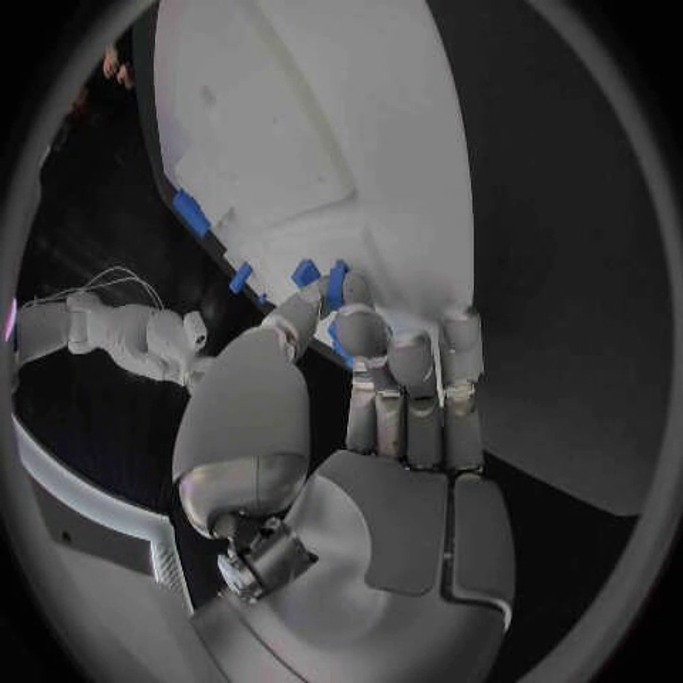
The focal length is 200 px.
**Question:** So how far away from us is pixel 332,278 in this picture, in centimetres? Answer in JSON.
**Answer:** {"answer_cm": 11.5}

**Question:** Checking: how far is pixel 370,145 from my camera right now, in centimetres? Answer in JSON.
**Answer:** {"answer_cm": 6.1}

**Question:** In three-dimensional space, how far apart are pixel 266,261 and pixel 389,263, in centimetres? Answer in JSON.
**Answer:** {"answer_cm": 16.3}

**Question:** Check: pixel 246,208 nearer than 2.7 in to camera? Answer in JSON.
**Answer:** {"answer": false}

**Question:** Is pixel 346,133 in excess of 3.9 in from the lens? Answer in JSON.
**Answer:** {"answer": false}

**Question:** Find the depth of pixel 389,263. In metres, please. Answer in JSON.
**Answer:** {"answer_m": 0.107}

